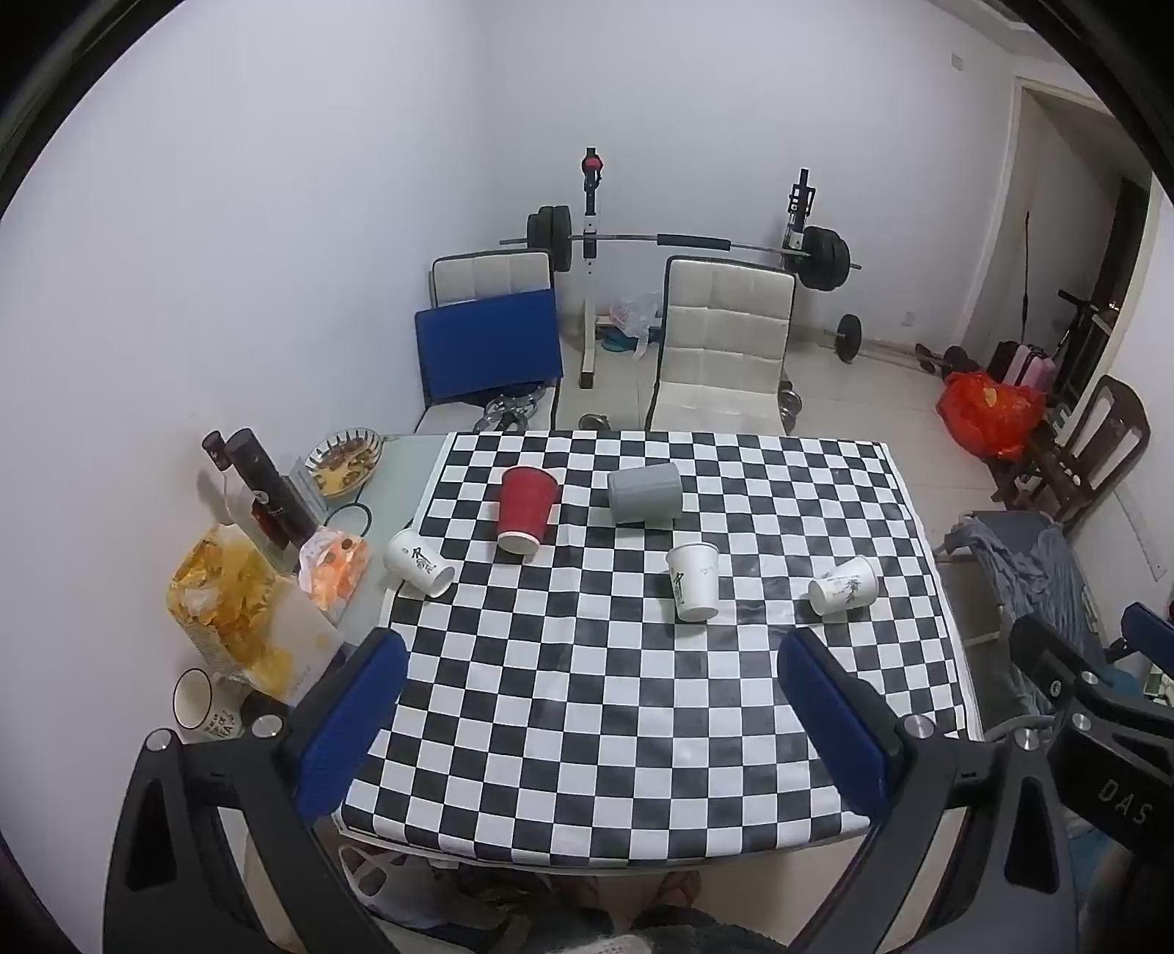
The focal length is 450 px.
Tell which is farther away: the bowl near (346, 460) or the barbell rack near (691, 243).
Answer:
The barbell rack.
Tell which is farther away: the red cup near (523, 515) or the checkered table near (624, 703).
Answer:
The red cup.
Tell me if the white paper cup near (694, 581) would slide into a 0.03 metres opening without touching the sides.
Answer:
No.
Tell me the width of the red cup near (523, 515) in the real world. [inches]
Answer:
About 3.1 inches.
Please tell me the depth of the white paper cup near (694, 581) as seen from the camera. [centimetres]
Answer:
About 58.7 centimetres.
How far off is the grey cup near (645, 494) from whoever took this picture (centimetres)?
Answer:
About 67.4 centimetres.
